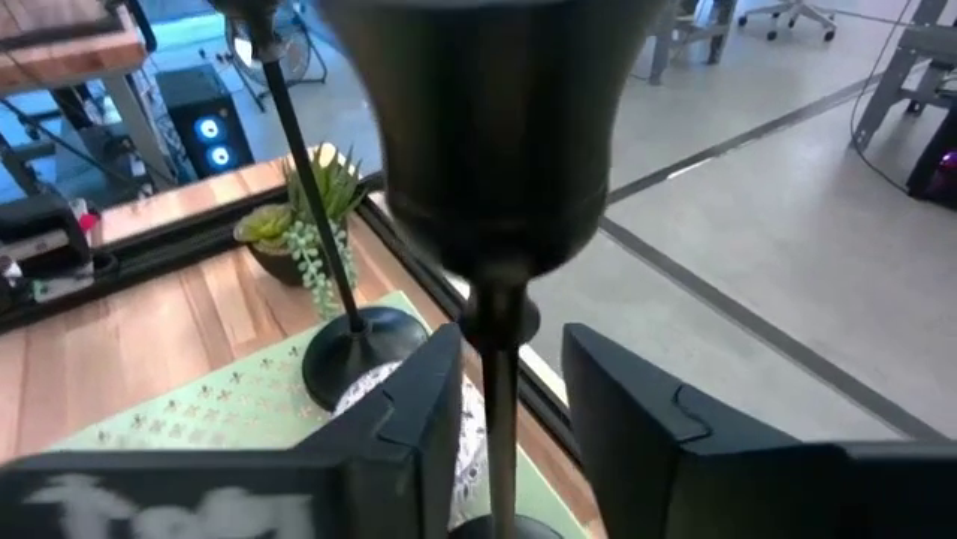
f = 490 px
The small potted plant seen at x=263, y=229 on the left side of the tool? Yes
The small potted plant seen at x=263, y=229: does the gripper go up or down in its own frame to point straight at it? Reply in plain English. In the gripper's own frame, pointing straight at the small potted plant seen at x=263, y=229 requires the gripper to move down.
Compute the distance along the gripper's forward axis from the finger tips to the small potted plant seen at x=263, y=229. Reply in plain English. The approach depth from the fingertips to the small potted plant seen at x=263, y=229 is about 354 millimeters.
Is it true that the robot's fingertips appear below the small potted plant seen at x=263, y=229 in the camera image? Yes.
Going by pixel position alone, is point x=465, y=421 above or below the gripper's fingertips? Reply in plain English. In the picture, point x=465, y=421 is below the gripper's fingertips.
